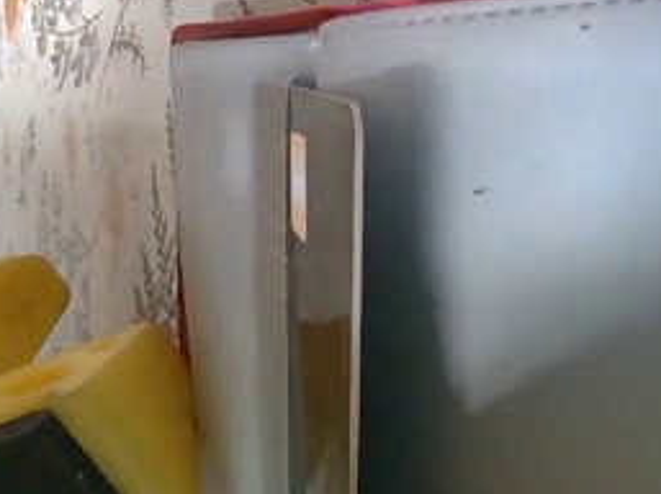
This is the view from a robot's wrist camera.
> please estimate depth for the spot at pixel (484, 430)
92 mm from the camera.
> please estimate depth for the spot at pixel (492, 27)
86 mm from the camera.
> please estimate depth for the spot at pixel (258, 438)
137 mm from the camera.
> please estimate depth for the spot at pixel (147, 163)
225 mm from the camera.
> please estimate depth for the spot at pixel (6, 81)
425 mm from the camera.
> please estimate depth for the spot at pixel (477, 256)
90 mm from the camera.
